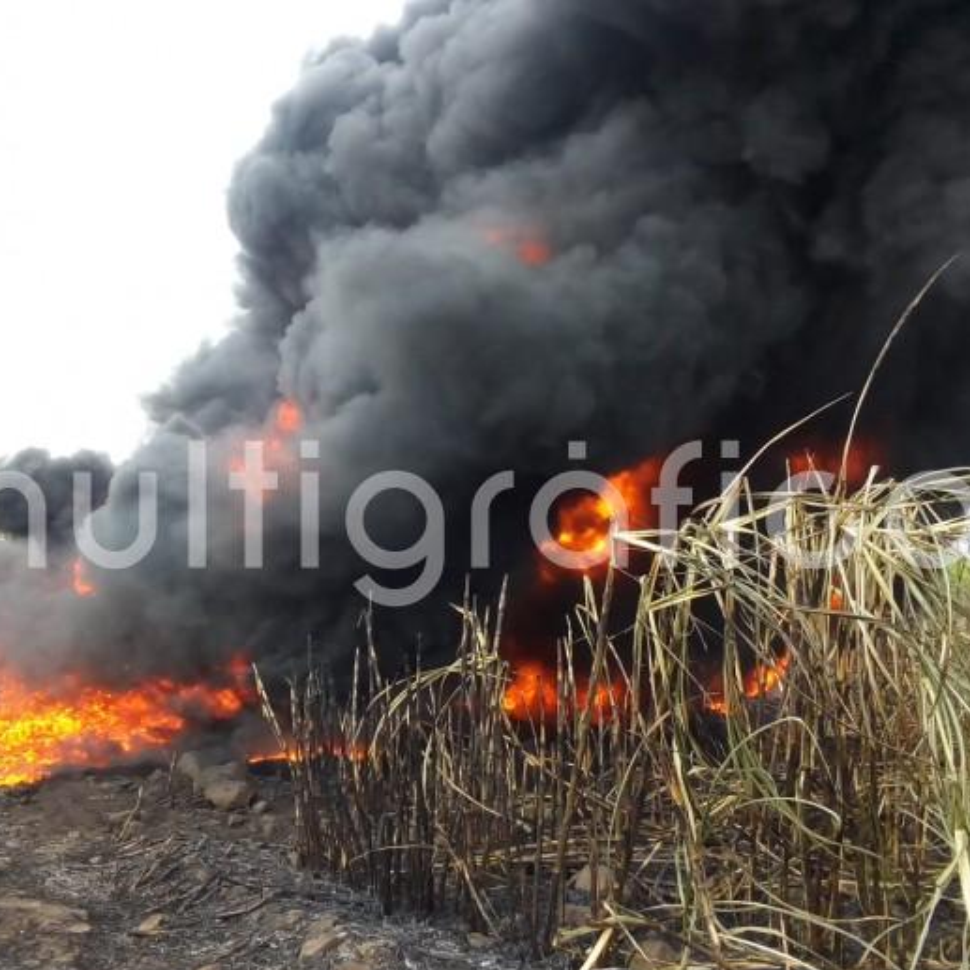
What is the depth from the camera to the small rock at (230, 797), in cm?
470.7
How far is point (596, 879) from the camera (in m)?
3.549
